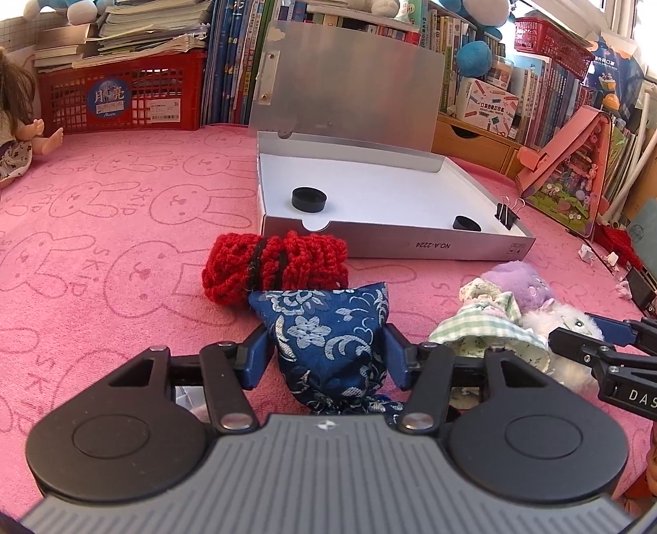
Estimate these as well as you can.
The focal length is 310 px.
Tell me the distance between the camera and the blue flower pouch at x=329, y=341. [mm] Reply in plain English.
The camera is 130mm from the blue flower pouch at x=329, y=341.
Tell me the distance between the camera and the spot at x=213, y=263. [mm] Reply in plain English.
The camera is 172mm from the spot at x=213, y=263.
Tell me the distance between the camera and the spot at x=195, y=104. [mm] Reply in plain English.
The camera is 436mm from the spot at x=195, y=104.
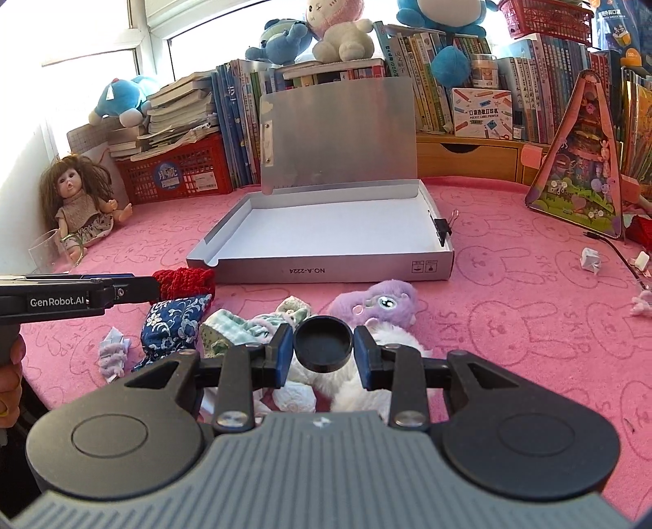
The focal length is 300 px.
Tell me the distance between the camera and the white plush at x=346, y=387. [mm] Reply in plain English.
The camera is 178mm from the white plush at x=346, y=387.
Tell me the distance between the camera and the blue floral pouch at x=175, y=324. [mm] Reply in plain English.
The camera is 241mm from the blue floral pouch at x=175, y=324.
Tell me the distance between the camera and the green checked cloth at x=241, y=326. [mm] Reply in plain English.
The camera is 204mm from the green checked cloth at x=241, y=326.
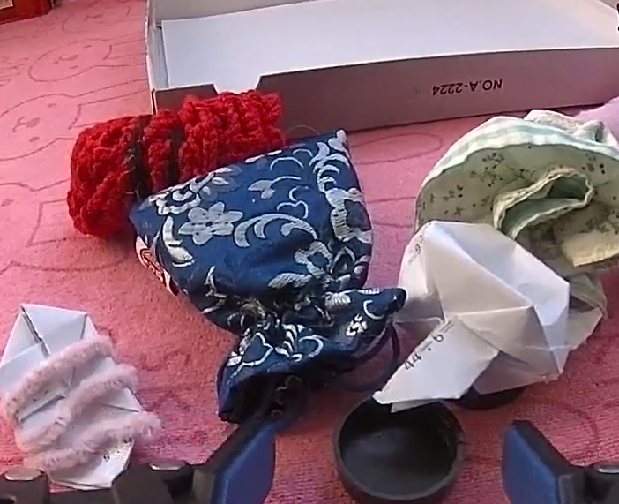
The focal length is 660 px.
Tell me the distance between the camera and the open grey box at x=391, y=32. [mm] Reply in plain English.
The camera is 416mm from the open grey box at x=391, y=32.
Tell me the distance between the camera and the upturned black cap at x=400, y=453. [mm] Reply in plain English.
The camera is 167mm from the upturned black cap at x=400, y=453.
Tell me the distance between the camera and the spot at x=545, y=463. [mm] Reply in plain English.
The camera is 107mm from the spot at x=545, y=463.
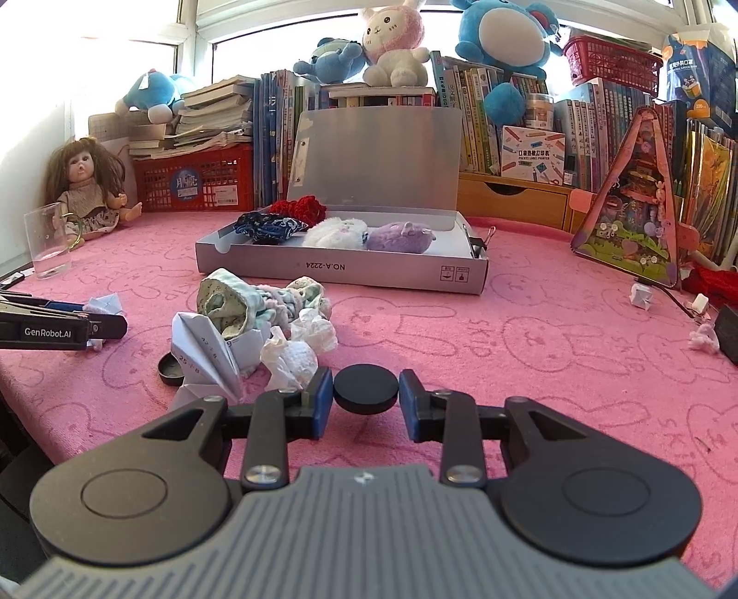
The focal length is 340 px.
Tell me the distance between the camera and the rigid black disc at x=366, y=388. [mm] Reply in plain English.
The camera is 131mm from the rigid black disc at x=366, y=388.
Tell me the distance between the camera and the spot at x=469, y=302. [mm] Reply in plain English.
The camera is 303mm from the spot at x=469, y=302.
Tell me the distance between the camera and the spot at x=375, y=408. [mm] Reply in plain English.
The camera is 125mm from the spot at x=375, y=408.
